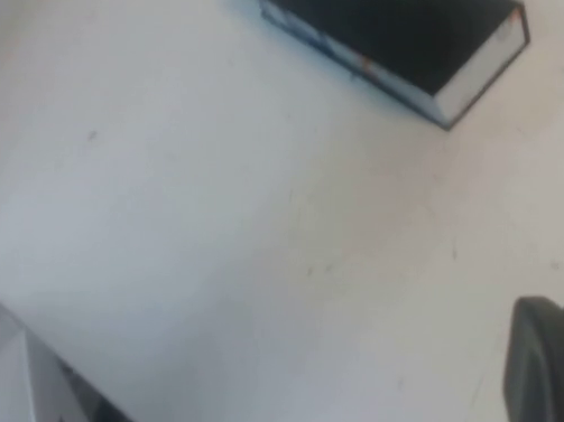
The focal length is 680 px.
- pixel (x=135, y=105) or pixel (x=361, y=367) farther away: pixel (x=135, y=105)
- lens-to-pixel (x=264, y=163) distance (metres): 0.42
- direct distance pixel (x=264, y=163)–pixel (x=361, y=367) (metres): 0.15
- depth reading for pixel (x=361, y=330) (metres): 0.35
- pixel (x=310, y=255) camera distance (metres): 0.38
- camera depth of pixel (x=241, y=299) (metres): 0.39
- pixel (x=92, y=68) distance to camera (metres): 0.53
